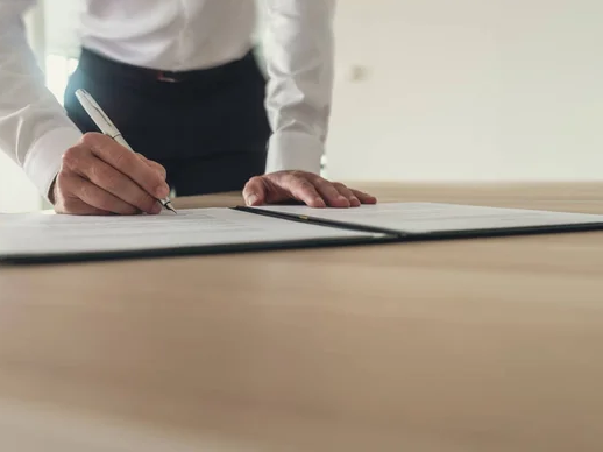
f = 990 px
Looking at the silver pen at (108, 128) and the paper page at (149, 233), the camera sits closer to the paper page.
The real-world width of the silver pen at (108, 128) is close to 1.0 cm.
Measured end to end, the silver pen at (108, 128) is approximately 12.9 cm.
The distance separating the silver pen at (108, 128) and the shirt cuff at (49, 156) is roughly 9.6 cm.
